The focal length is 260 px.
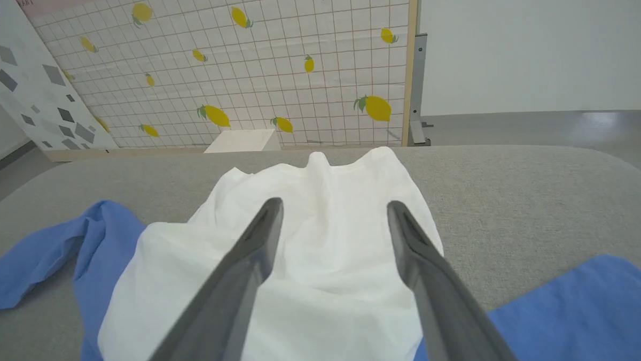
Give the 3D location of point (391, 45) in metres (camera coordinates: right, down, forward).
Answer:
(0.196, -0.374, 0.726)

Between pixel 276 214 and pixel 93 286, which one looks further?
pixel 93 286

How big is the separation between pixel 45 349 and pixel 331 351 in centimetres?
26.6

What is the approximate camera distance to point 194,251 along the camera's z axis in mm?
254

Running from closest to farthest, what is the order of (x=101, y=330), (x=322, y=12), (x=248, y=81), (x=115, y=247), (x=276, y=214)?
(x=276, y=214) < (x=101, y=330) < (x=115, y=247) < (x=322, y=12) < (x=248, y=81)

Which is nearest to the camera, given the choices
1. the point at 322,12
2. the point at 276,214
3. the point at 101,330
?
the point at 276,214

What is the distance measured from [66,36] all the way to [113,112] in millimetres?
298

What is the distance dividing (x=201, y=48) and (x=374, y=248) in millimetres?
879

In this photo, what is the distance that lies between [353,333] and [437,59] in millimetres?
896

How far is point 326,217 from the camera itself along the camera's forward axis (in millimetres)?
268

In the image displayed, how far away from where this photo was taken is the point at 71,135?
4.026ft

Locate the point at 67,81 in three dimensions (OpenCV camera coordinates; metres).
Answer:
(-1.004, -0.393, 1.022)

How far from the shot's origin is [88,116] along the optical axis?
1128mm

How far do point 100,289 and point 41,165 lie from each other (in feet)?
5.503

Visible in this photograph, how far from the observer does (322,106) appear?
886 millimetres

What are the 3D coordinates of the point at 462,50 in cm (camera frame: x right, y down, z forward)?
(44.2, -40.6, 80.7)

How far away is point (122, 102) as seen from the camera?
1051mm

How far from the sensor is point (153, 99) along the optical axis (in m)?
1.009

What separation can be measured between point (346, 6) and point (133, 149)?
1.099 m

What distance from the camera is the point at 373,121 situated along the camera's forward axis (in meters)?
0.882

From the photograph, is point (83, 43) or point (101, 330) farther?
point (83, 43)

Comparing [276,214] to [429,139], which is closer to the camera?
[276,214]

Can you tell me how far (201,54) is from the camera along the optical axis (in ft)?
2.804
